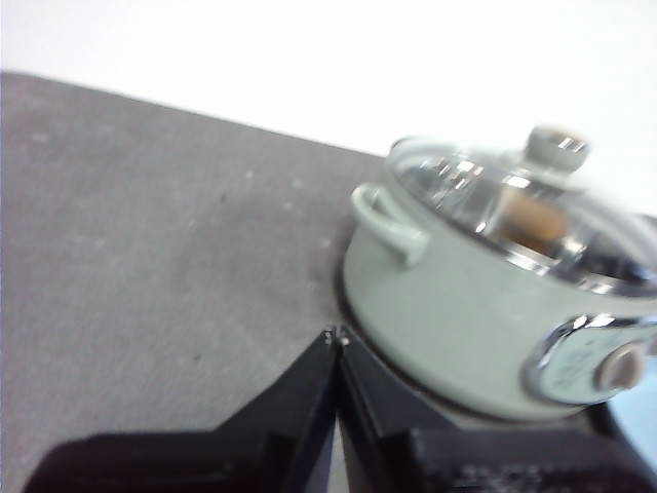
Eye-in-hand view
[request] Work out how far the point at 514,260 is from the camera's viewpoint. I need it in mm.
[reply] 285 mm
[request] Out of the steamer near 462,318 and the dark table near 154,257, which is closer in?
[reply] the steamer
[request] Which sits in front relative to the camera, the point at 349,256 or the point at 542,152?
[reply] the point at 542,152
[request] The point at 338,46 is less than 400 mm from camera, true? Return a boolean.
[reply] false
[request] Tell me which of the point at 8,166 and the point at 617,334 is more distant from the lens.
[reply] the point at 8,166
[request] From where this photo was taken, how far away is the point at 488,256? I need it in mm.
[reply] 290 mm
